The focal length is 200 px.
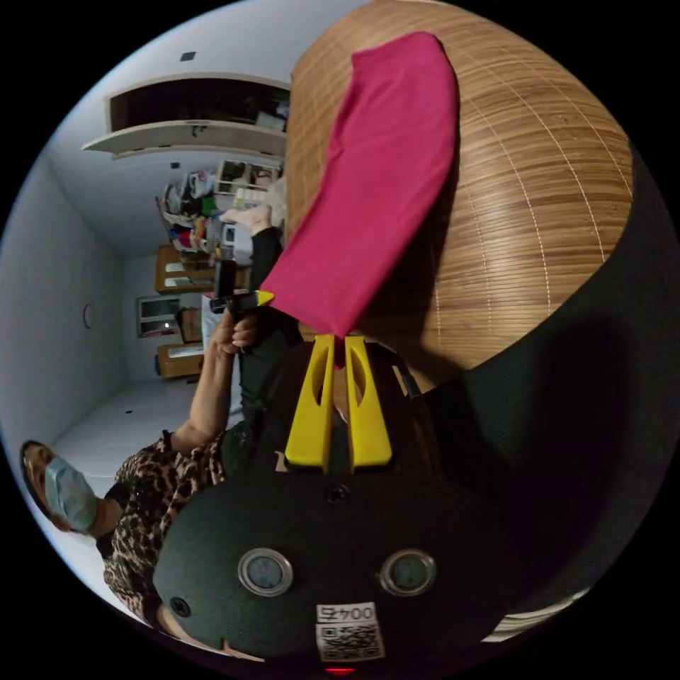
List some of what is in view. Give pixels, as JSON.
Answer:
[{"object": "bamboo mat", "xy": [524, 219]}, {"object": "skirt", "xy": [382, 185]}]

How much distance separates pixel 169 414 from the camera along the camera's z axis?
2711 millimetres

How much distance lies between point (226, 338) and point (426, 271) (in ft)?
1.31

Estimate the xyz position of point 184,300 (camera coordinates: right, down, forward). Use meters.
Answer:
(-4.216, -1.201, 4.256)

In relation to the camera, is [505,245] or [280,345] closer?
[505,245]

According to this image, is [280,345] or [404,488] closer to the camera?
[404,488]

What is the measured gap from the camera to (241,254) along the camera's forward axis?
2.56 meters

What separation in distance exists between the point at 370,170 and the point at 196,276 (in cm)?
532.1

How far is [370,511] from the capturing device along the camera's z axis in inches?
1.63

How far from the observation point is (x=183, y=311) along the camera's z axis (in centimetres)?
399.4

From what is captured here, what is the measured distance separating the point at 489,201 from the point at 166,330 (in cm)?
634.2

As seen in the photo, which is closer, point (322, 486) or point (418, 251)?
point (322, 486)

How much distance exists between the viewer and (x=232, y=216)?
2.591ft

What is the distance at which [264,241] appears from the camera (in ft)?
2.37

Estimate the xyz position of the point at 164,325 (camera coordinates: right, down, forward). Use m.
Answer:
(-4.816, -0.543, 4.095)

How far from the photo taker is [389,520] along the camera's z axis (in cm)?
3.9

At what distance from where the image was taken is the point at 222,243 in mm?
2324

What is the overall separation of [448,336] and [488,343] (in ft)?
0.17
